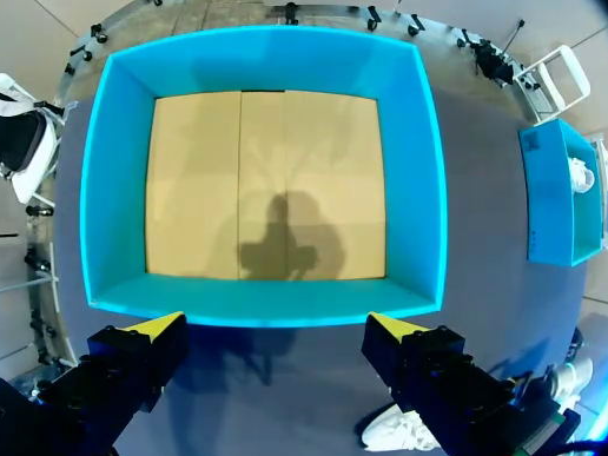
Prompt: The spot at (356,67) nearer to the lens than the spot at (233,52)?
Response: No.

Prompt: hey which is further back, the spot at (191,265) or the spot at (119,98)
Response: The spot at (191,265).

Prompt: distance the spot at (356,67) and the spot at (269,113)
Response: 14.1 cm.

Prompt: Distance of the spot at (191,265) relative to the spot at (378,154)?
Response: 31.7 cm.

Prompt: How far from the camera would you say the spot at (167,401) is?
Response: 32.6 cm.

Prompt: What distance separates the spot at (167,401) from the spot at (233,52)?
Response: 56.4 cm.

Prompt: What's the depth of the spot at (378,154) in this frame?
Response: 35.0 cm.

